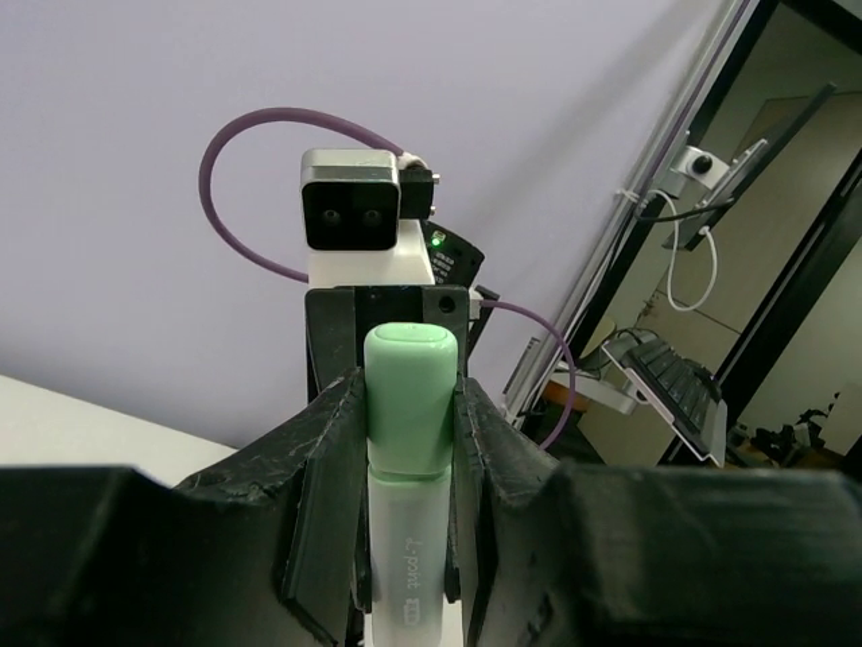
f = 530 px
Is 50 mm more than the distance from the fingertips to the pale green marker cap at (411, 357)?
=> Yes.
